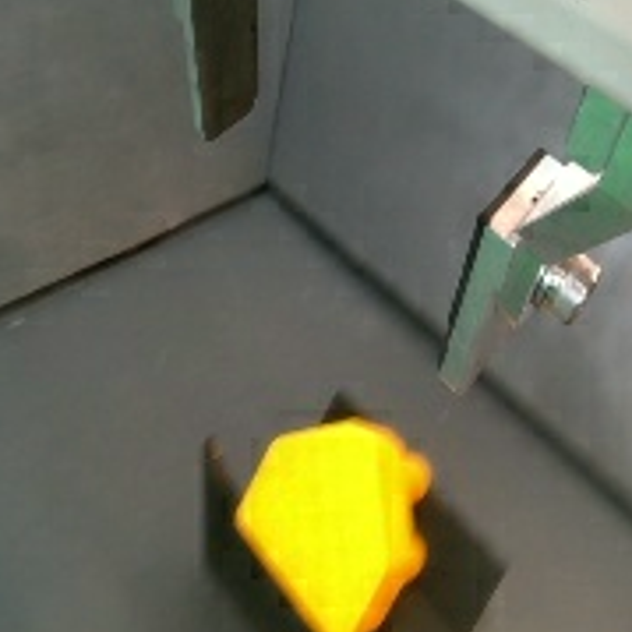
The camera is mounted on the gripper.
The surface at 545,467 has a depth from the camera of 37.7 cm.
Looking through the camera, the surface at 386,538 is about 21.3 cm away.
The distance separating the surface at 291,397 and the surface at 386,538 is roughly 17.6 cm.
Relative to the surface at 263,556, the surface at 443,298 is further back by 20.1 cm.
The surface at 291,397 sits 38.2 cm from the camera.
